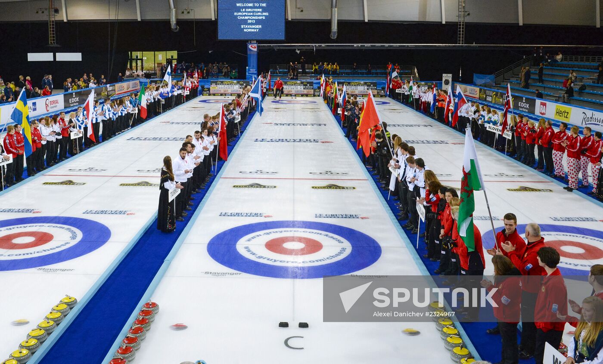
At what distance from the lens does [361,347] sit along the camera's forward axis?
7.13m

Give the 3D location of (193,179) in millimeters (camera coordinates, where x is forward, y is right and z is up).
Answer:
(14891, -2906, 64)

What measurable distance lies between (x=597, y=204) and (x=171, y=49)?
135 feet

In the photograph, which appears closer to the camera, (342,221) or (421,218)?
(421,218)

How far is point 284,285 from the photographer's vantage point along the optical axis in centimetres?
907

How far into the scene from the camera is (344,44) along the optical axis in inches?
1822

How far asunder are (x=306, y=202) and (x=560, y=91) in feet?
87.9

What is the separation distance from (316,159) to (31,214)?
10032mm

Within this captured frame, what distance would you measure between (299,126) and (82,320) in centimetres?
2083

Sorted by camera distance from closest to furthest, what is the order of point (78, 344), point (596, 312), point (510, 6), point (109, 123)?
point (596, 312) < point (78, 344) < point (109, 123) < point (510, 6)

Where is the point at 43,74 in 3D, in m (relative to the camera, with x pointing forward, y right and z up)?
(48.91, -22.80, 9.54)

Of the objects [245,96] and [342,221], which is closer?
[342,221]

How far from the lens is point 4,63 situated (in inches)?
1857

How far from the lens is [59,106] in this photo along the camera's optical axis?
27312 millimetres

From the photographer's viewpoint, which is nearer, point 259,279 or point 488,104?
point 259,279

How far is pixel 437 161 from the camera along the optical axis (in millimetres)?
19375

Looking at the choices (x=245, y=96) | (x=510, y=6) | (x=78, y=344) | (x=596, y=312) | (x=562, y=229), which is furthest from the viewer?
(x=510, y=6)

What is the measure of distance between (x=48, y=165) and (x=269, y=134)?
10254mm

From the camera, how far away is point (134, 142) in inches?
875

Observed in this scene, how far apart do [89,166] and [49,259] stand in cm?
832

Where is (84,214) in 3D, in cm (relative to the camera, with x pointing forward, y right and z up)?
(1284, -504, -75)

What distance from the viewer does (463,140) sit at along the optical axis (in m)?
24.4

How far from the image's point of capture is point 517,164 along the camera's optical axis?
19.3 meters
